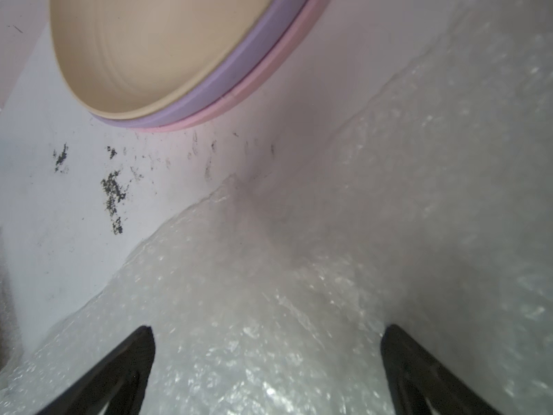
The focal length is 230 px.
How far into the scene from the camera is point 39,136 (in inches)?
9.19

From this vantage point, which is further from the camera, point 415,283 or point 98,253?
point 98,253

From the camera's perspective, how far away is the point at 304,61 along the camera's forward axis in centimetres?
11.9

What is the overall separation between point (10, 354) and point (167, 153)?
0.294m

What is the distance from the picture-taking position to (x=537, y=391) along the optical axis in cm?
8.1

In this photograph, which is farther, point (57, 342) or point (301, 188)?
point (57, 342)

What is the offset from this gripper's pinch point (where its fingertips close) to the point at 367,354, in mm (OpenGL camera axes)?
(42, -9, -6)

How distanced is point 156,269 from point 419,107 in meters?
0.172

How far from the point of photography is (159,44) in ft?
0.494

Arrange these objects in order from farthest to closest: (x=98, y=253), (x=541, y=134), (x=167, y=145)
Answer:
(x=98, y=253) → (x=167, y=145) → (x=541, y=134)

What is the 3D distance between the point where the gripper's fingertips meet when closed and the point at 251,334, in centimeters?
3.4

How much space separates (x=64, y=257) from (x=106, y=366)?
0.198m

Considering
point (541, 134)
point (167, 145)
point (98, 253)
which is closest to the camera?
point (541, 134)

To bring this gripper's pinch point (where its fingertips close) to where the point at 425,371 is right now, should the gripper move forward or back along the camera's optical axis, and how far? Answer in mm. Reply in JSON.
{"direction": "back", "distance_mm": 23}

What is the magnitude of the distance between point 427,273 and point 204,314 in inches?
4.62

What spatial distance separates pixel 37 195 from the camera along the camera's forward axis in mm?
232

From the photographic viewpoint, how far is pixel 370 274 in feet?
0.337

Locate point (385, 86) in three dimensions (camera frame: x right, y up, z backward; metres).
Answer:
(0.047, 0.049, -0.103)

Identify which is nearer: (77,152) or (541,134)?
(541,134)

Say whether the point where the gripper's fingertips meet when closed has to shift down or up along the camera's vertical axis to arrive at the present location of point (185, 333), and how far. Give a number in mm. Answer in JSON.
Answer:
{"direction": "down", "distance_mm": 24}

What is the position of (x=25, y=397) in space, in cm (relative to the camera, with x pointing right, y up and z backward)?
(-25.1, -17.6, -22.4)

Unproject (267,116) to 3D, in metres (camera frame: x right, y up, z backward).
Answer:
(-0.005, 0.047, -0.126)

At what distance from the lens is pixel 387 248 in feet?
0.330

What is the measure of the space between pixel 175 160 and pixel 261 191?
69 millimetres

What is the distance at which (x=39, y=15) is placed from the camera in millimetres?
258

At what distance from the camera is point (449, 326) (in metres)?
0.091

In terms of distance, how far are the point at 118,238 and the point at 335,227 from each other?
0.538 feet
